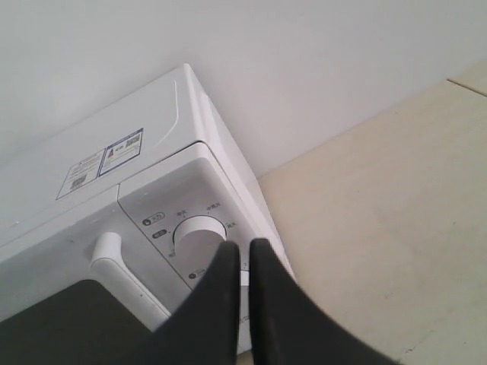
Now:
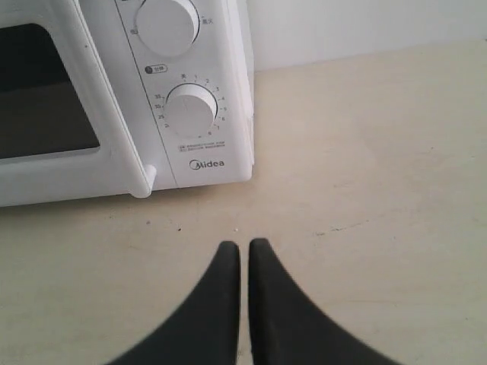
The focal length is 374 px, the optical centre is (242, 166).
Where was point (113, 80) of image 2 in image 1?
[163, 294]
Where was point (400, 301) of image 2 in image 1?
out of view
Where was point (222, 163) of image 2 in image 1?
hidden
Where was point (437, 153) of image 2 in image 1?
[462, 228]
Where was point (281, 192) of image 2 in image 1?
[339, 319]
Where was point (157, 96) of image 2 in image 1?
hidden
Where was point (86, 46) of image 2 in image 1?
[141, 295]
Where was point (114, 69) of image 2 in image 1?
[162, 286]
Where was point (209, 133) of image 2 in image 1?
hidden
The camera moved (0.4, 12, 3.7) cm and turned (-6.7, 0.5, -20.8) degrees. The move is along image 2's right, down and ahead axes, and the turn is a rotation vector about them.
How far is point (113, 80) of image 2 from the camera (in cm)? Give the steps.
Match in image 1: (163, 294)
Lens distortion: small
With the camera's turn undone = (163, 294) rotated by (6.7, -0.5, 20.8) degrees = (130, 212)
Parallax in y = 212 - 80 = 132 px
Pixels from centre = 212 - 166 = 46 px
Depth = (focal length × move down - pixels from centre × move ahead) / parallax = (374 × 12 - 46 × 3.7) / 132 = (4488 - 170.2) / 132 = 4317.8 / 132 = 32.7 cm
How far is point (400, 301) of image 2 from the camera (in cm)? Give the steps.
Match in image 1: out of view, so can't triangulate
Depth by eye ≈ 28.5 cm
